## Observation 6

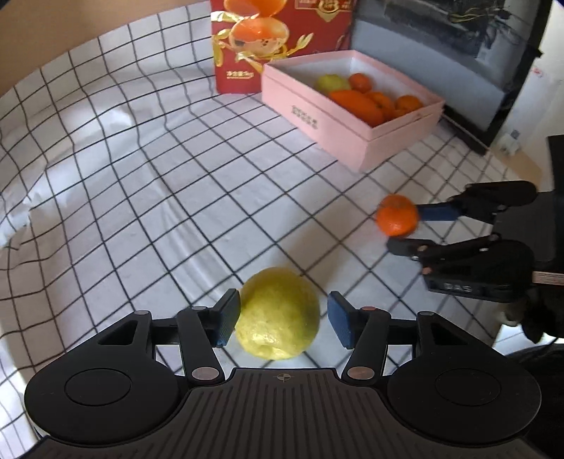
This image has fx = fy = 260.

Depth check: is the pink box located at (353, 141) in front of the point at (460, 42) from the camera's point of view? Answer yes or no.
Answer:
Yes.
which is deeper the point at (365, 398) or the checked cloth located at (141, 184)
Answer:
The checked cloth located at (141, 184).
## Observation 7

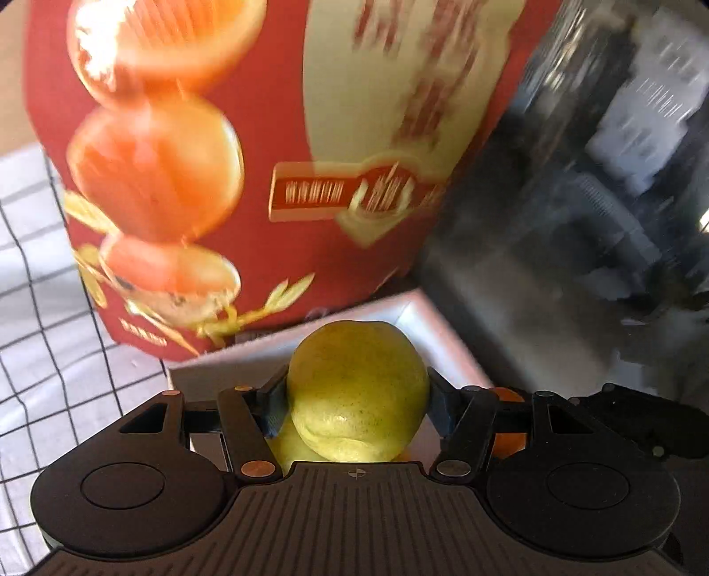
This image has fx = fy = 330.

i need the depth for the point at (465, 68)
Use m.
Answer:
Approximately 0.126 m.
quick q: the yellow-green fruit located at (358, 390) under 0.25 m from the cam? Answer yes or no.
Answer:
Yes.
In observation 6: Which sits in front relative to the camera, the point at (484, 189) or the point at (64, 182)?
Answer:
The point at (484, 189).
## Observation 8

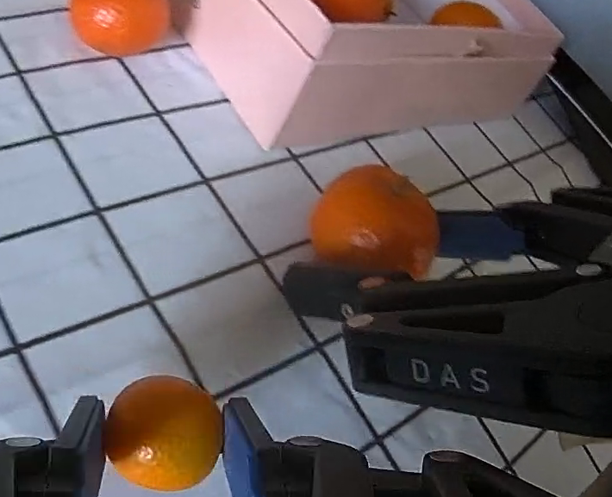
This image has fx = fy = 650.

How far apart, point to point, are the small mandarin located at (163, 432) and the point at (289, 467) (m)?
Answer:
Approximately 0.037 m.
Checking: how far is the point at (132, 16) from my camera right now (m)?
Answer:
Approximately 0.251 m.
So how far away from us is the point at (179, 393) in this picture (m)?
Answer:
Approximately 0.137 m.
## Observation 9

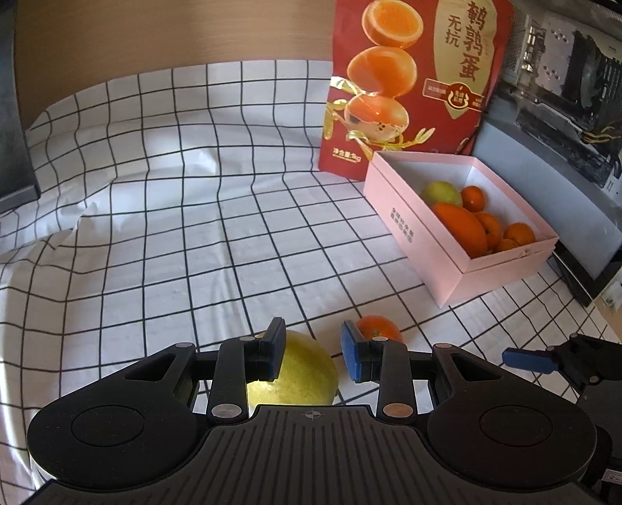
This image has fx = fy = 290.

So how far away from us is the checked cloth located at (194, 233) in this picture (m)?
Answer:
Approximately 0.305 m.
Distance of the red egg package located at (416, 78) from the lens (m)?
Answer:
Approximately 0.301 m.
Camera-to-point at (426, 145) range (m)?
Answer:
Approximately 0.366 m.
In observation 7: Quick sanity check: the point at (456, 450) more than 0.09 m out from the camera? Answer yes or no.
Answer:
No.
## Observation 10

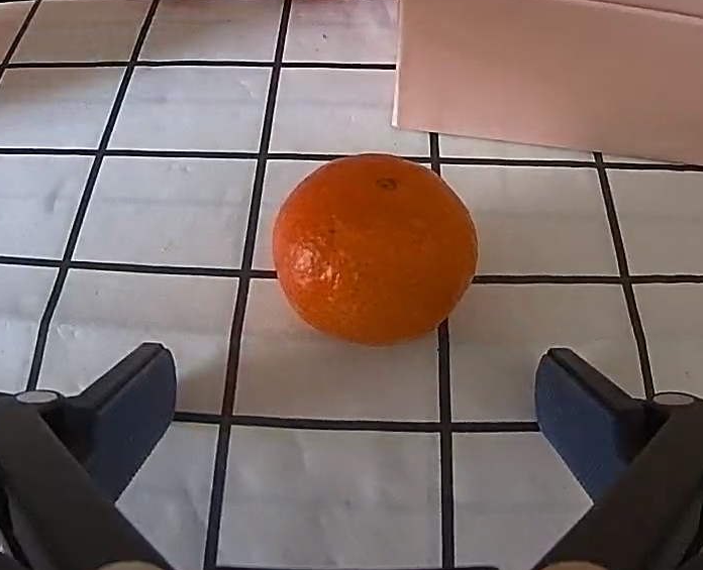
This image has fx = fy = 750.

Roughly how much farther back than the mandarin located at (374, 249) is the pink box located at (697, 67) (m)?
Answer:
Approximately 0.024 m.
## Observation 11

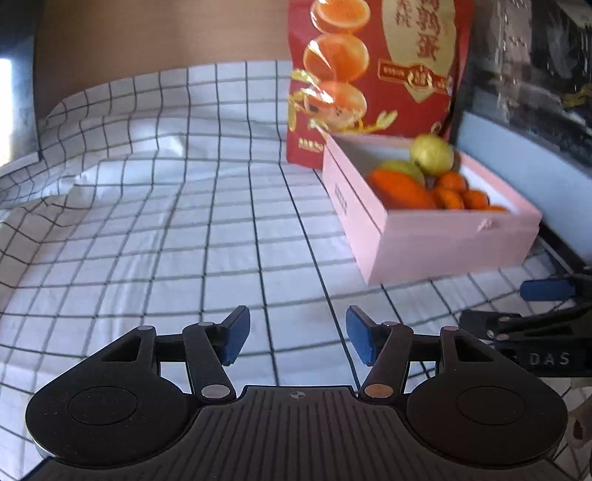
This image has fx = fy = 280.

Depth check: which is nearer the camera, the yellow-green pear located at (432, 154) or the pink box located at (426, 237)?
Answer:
The pink box.
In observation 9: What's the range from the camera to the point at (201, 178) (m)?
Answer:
Approximately 0.323 m.
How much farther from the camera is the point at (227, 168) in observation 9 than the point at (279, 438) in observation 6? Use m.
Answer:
0.299 m.
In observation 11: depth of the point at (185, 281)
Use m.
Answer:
Approximately 0.212 m.
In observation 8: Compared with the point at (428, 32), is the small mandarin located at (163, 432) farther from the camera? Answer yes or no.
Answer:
No.
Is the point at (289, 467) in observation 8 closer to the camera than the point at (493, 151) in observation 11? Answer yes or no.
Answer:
Yes.
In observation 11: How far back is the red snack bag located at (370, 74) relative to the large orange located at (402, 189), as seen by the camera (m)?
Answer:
Approximately 0.083 m.
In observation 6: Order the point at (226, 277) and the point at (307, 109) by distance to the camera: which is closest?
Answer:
The point at (226, 277).
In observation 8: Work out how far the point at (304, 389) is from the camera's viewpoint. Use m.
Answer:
Approximately 0.210 m.
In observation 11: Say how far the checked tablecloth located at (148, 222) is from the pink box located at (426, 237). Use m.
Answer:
Approximately 0.278 m.
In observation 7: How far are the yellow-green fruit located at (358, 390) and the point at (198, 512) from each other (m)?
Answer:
Approximately 0.068 m.
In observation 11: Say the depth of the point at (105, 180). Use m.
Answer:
Approximately 0.320 m.
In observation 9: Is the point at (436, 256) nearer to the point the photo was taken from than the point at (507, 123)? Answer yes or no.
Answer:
Yes.
